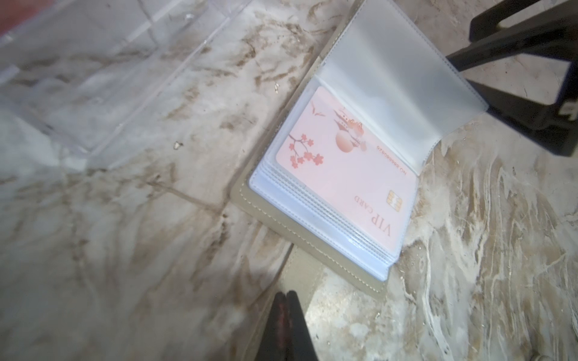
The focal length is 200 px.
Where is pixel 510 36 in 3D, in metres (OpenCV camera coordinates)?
(0.109, -0.069, 0.099)

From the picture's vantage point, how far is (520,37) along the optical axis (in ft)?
0.315

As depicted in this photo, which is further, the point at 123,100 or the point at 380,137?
the point at 380,137

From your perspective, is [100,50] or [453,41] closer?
[100,50]

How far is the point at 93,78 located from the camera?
0.282 feet

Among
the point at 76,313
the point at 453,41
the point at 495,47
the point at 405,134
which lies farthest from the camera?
the point at 453,41

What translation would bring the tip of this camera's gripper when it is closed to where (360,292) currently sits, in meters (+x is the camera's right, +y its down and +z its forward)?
(0.043, 0.006, 0.022)

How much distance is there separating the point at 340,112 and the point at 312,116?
21 mm

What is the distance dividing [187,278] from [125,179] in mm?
47

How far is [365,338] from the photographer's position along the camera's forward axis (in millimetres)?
113

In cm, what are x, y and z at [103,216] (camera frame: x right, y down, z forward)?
(-7.2, 1.1, 8.0)

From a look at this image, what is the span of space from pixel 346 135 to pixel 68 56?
0.440 feet

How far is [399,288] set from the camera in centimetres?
12.9

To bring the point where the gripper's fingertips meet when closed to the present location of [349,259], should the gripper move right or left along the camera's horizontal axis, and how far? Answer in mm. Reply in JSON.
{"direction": "right", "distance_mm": 35}

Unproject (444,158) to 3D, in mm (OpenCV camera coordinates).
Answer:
(136, -24, 173)

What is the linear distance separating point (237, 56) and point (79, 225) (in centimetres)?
10.4

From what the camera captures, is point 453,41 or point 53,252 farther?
point 453,41

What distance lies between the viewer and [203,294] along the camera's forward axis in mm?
88

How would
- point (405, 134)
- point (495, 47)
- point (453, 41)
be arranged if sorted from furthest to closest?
point (453, 41), point (405, 134), point (495, 47)

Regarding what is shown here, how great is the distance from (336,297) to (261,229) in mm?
54

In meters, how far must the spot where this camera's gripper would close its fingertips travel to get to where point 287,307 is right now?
0.014

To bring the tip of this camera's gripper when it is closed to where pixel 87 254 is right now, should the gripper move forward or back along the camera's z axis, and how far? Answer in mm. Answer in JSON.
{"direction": "back", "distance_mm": 19}

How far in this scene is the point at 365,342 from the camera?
0.113 m

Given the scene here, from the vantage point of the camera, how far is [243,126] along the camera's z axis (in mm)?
108

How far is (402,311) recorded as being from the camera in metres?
0.127

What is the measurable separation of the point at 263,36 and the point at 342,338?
0.168m

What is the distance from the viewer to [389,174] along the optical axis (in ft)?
0.425
